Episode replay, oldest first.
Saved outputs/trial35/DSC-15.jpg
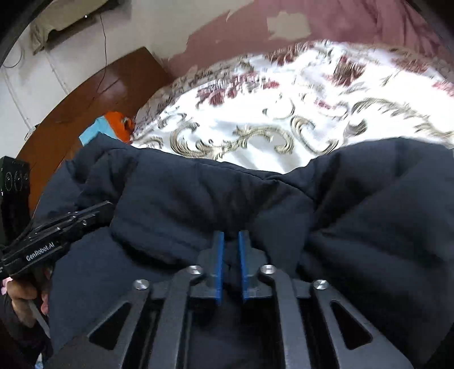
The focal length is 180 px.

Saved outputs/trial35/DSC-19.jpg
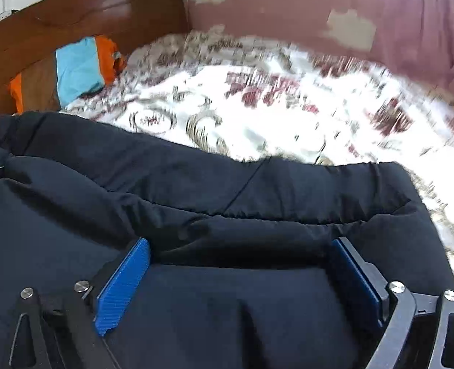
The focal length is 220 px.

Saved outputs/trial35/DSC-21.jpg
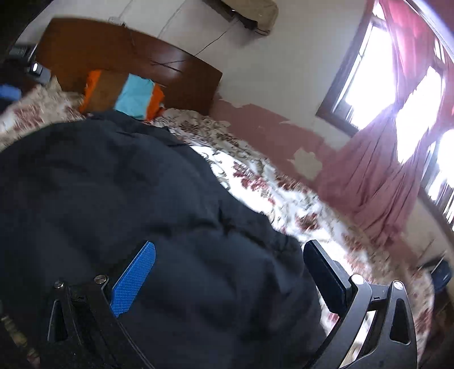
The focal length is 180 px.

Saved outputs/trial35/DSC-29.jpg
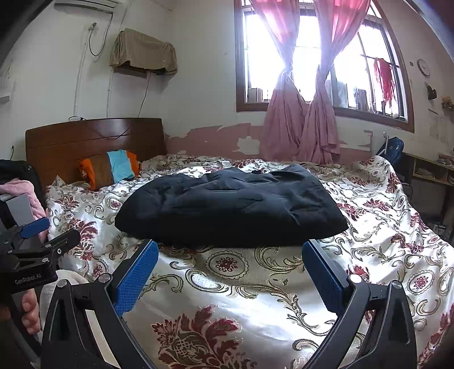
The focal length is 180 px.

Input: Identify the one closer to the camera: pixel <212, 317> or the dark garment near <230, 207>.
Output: Pixel <212, 317>
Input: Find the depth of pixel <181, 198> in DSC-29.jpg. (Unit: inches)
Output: 15.3 inches
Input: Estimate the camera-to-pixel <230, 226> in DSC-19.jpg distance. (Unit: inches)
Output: 4.6 inches
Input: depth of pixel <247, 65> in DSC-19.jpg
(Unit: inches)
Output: 25.2 inches
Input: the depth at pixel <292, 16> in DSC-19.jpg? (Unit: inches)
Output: 30.1 inches
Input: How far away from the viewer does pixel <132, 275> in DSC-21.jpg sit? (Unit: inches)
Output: 2.9 inches
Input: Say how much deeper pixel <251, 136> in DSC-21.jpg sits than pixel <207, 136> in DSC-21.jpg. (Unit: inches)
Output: 9.1 inches
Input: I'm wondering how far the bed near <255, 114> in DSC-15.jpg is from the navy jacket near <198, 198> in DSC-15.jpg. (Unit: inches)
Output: 5.8 inches
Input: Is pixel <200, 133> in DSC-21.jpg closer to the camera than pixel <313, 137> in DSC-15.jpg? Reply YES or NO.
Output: NO
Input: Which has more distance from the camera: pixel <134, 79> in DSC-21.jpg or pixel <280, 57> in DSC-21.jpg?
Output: Pixel <280, 57> in DSC-21.jpg
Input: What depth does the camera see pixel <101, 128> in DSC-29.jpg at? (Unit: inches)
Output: 42.0 inches
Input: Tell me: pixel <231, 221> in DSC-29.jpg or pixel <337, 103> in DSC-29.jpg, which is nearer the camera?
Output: Pixel <231, 221> in DSC-29.jpg
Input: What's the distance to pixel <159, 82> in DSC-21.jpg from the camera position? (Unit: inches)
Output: 36.5 inches
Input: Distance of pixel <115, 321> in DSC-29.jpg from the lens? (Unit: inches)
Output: 1.5 inches
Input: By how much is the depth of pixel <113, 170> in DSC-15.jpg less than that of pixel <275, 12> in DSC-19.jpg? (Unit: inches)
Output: 25.2 inches
